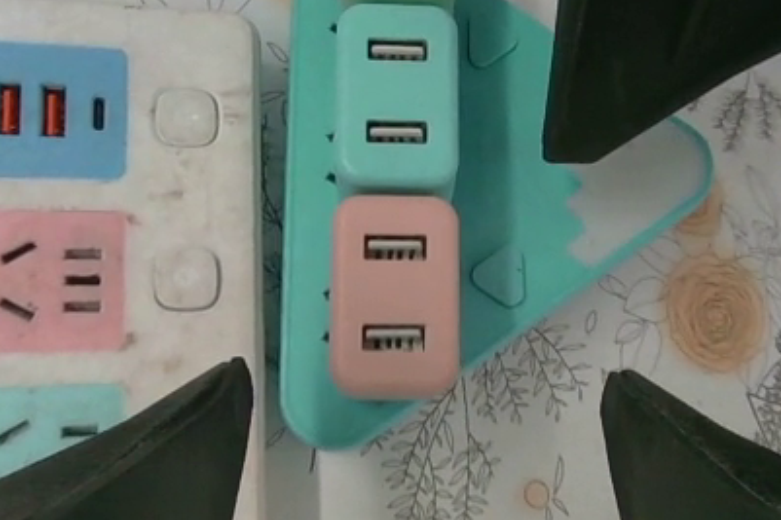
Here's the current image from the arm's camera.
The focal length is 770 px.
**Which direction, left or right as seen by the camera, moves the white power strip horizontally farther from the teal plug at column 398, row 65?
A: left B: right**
A: left

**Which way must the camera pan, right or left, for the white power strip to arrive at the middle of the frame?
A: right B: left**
B: left

